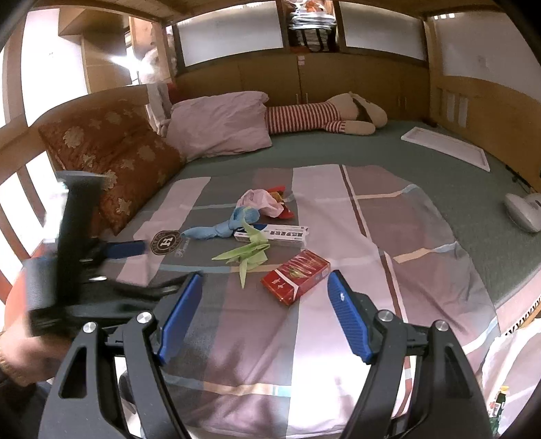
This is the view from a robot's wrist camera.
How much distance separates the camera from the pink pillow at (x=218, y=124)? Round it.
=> ~86 cm
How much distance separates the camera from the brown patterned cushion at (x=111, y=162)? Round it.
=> ~50 cm
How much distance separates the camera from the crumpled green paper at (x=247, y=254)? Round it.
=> ~37 cm
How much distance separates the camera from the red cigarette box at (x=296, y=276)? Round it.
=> ~30 cm
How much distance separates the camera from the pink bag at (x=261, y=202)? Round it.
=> ~39 cm
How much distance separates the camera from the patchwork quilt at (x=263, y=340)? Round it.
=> ~24 cm
